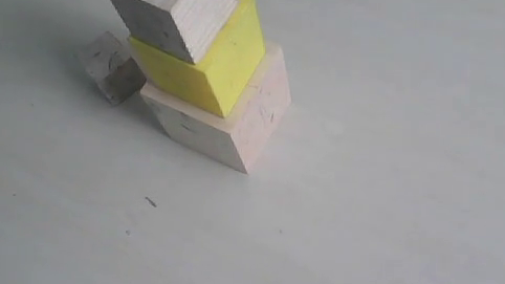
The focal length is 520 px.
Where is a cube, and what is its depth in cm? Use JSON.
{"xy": [175, 11], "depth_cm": 27.3}
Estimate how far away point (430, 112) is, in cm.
42.5
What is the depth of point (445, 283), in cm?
37.8
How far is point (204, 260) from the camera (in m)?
0.42
